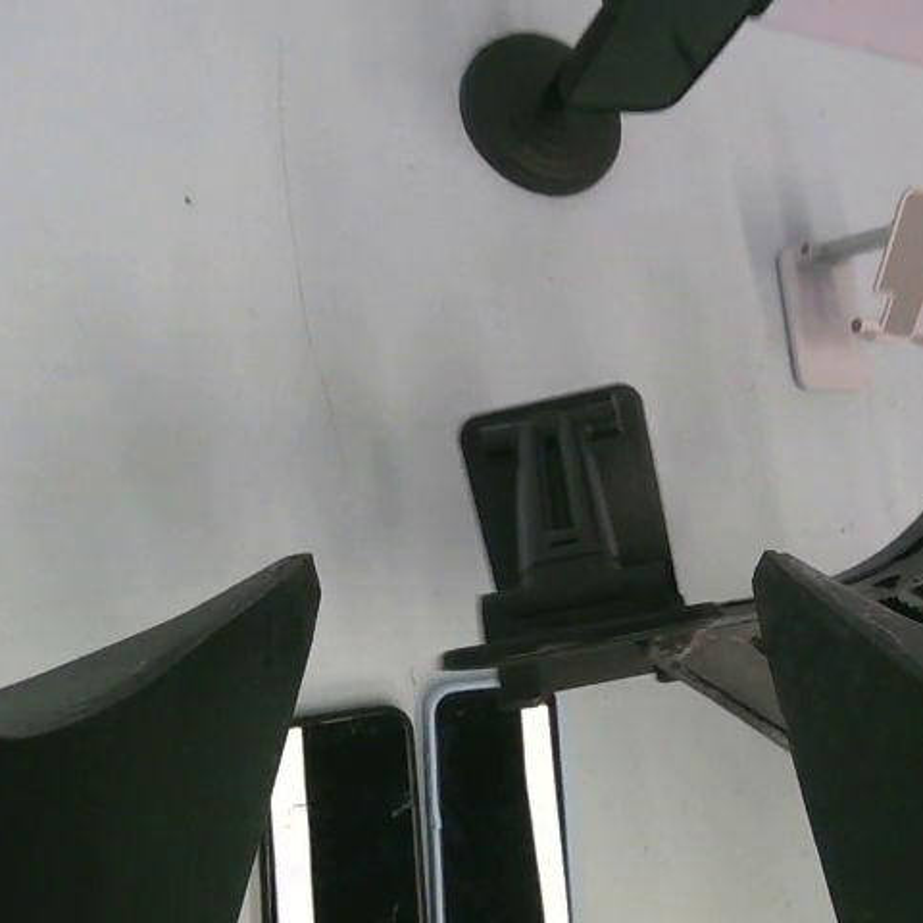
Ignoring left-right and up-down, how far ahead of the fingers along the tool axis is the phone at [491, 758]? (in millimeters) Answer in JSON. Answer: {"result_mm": 52}
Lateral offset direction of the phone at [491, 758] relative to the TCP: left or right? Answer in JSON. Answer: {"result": "left"}
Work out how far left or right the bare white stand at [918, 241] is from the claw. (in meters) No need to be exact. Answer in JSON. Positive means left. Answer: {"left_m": -0.24}
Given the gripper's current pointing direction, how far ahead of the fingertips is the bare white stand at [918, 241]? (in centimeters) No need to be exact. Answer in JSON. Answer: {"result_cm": 33}
